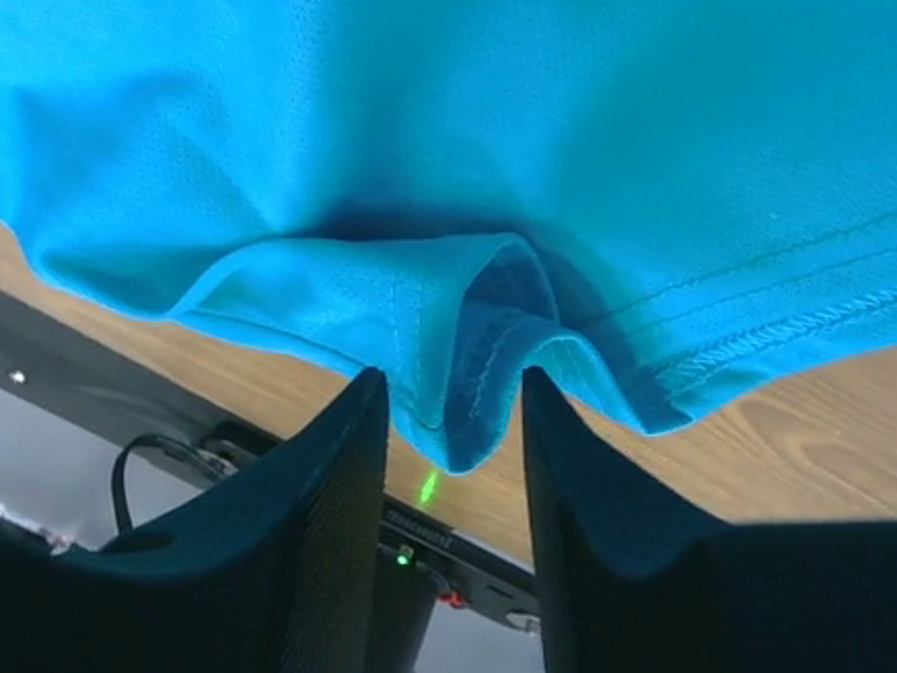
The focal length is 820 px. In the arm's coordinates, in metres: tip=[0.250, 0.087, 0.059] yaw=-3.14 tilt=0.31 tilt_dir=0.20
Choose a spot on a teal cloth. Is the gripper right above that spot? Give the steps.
Teal cloth: pixel (671, 95)
Spot straight below the gripper: (495, 268)
Error right in the picture ≈ 0.026 m
Error up in the picture ≈ 0.046 m
Picture right, in the arm's axes = (cos(yaw), sin(yaw)) = (cos(-3.14), sin(-3.14)) = (-1.000, -0.002)
Picture up, in the arm's axes = (-sin(yaw), cos(yaw)) = (0.002, -1.000)
Move = error right × picture right + error up × picture up = 0.026 × (-1.000, -0.002) + 0.046 × (0.002, -1.000) = (-0.026, -0.046) m
New position = tip + move = (0.250, 0.087) + (-0.026, -0.046) = (0.224, 0.041) m
Length of the move = √((-0.026)² + (-0.046)²) = 0.053 m
Lined up (within 0.02 m)? 0.053 ≥ 0.02, so no
